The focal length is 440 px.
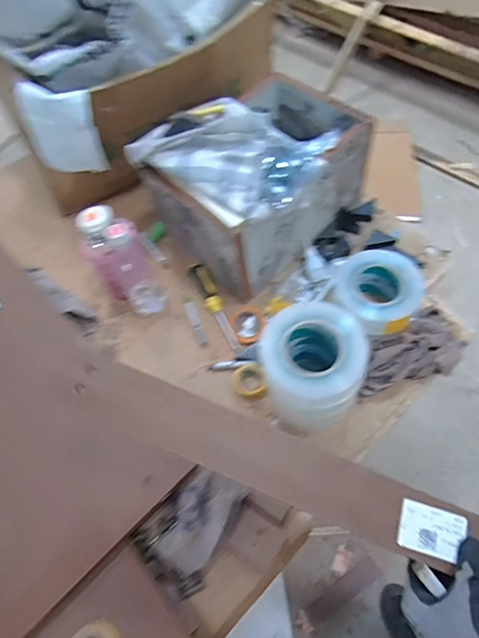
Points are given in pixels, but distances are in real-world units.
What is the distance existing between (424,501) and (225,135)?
55.0 cm

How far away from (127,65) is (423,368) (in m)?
0.725

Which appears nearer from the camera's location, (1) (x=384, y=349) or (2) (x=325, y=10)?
(1) (x=384, y=349)

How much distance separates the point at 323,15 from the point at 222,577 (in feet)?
7.127

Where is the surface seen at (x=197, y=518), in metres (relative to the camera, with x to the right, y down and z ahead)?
(-0.057, 0.269, 0.590)

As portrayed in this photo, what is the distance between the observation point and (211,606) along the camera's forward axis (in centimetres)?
60.6

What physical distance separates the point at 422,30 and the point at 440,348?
1.499 metres

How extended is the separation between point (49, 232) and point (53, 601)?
2.261ft

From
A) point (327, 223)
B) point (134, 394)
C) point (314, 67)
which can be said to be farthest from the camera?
point (314, 67)

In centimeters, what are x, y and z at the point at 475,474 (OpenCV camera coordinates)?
(64.3, 42.4, 119.4)

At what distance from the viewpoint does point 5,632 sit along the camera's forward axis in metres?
0.541

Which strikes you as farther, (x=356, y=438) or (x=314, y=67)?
(x=314, y=67)

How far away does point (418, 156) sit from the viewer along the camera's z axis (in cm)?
169.4

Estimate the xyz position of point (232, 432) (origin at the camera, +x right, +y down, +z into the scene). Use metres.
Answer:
(-0.007, 0.108, 0.418)

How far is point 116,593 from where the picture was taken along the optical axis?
1.784 ft

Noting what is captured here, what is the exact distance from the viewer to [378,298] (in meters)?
0.790

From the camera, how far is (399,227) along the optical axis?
2.896ft

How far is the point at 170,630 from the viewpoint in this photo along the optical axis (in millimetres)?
529

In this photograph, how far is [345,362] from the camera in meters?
0.598

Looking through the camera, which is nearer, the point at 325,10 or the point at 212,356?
the point at 212,356

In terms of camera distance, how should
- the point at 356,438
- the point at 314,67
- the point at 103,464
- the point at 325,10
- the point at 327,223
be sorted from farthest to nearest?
the point at 314,67 > the point at 325,10 > the point at 327,223 > the point at 356,438 > the point at 103,464

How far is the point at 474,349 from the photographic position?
134.0 cm

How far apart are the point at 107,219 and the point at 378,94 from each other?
168.0cm
